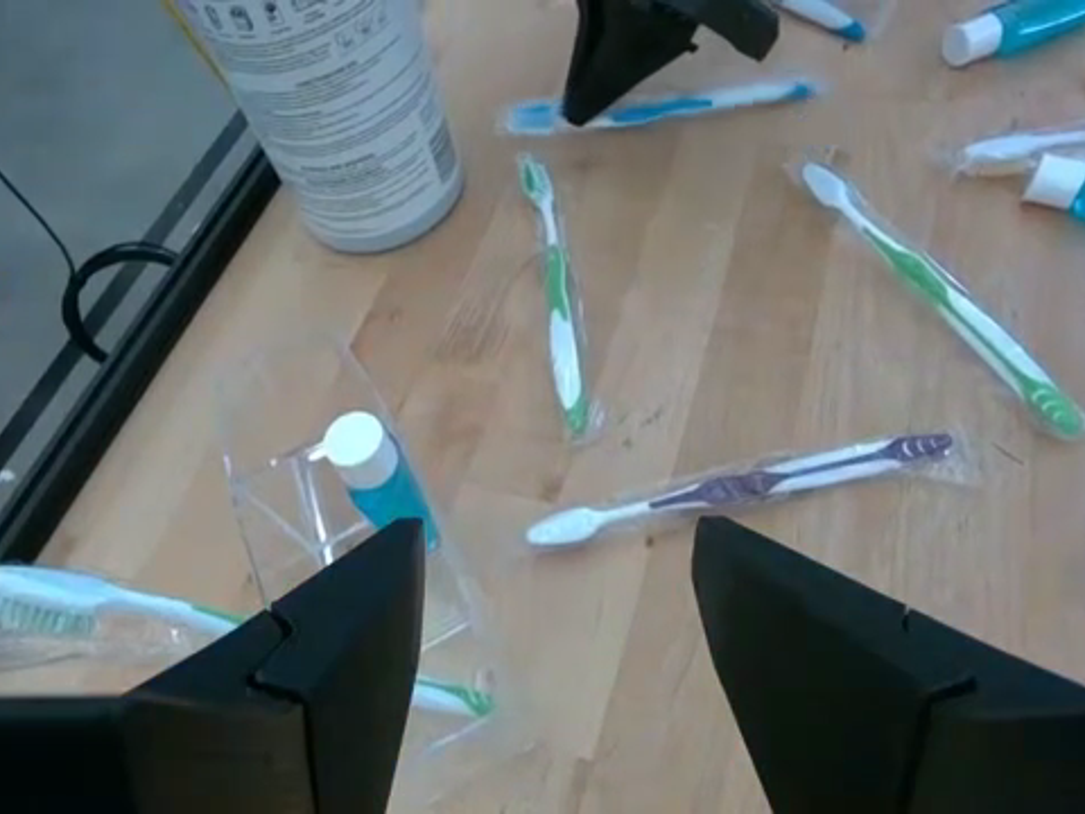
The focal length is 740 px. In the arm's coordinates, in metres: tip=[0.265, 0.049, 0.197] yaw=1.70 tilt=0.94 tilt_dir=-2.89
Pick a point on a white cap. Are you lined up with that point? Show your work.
White cap: pixel (365, 464)
Spot straight below the gripper: (608, 757)
Offset right in the picture ≈ -0.074 m
Offset up in the picture ≈ 0.083 m
Picture right, in the arm's axes = (cos(yaw), sin(yaw)) = (cos(1.70), sin(1.70)) = (-0.129, 0.992)
Picture up, in the arm's axes = (-sin(yaw), cos(yaw)) = (-0.992, -0.129)
Move = offset right × picture right + offset up × picture up = -0.074 × (-0.129, 0.992) + 0.083 × (-0.992, -0.129) = (-0.073, -0.084) m
New position = tip + move = (0.265, 0.049) + (-0.073, -0.084) = (0.192, -0.035) m
Length of the move = √((-0.073)² + (-0.084)²) = 0.111 m
Lined up (within 0.02 m)? 0.111 ≥ 0.02, so no
